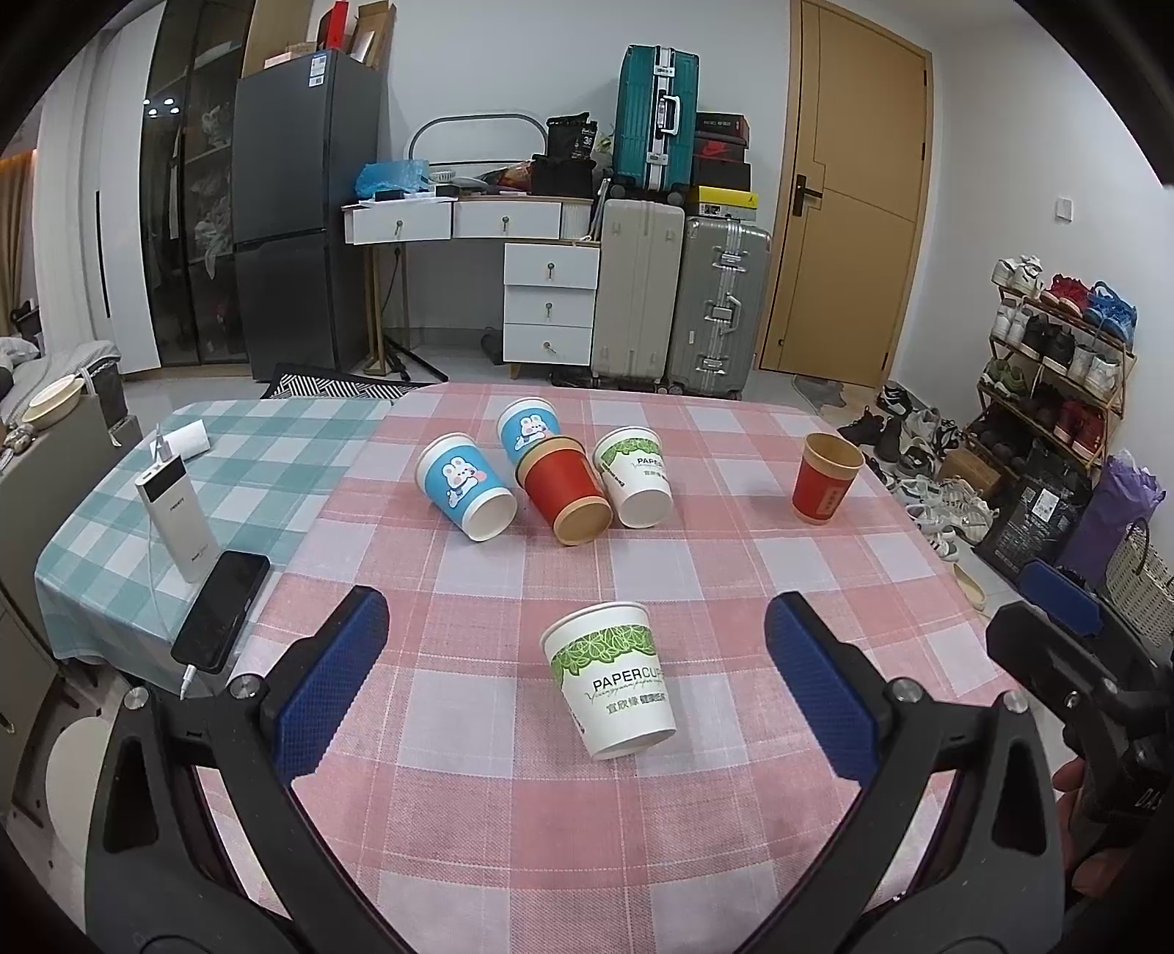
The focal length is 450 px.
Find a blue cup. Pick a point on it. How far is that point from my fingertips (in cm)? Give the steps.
Where the fingertips would meet: at (574, 581), depth ≈ 13.1 cm
Blue cup: at (454, 475), depth ≈ 40.1 cm
Forward = object depth − fingertip depth = 40.1 − 13.1 = 27.0 cm
Right of the fingertips ≈ -11.0 cm
Down from the fingertips ≈ -2.5 cm
Distance = √(forward² + right² + down²) = √(27.0² + (-11.0)² + (-2.5)²) = 29.3 cm
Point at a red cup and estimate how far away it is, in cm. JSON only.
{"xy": [813, 494], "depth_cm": 45.0}
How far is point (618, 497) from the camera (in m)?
0.429
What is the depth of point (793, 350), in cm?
253.5
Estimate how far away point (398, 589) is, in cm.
35.4
